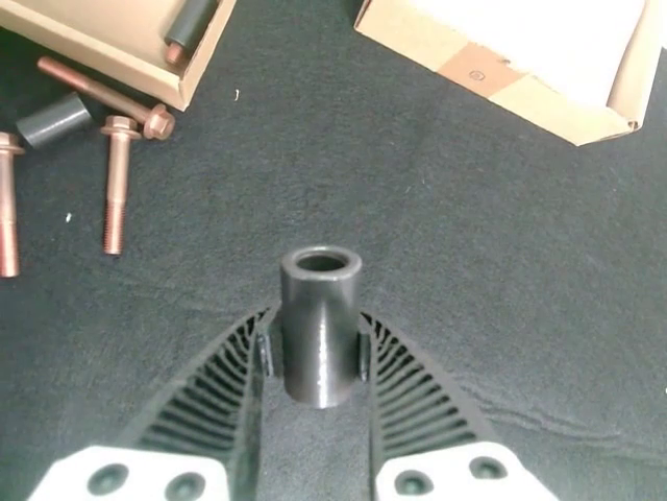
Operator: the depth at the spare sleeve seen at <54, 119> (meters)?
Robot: ~0.244 m
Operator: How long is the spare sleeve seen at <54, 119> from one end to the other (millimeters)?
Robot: ~34 mm
